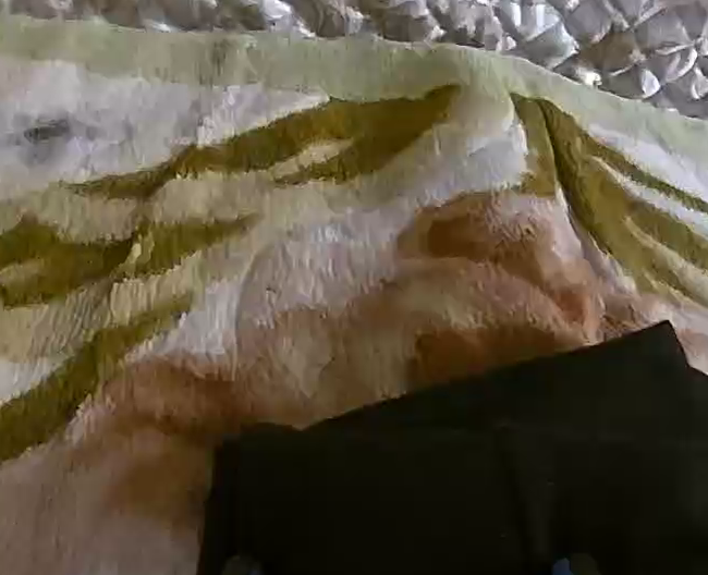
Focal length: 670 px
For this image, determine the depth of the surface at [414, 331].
0.189 m.
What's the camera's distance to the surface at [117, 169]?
0.236 m.
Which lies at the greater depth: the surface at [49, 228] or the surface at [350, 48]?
The surface at [350, 48].
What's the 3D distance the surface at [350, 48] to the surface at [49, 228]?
0.213 m.
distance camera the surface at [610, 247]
0.247 m.
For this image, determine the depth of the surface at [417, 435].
0.147 m.
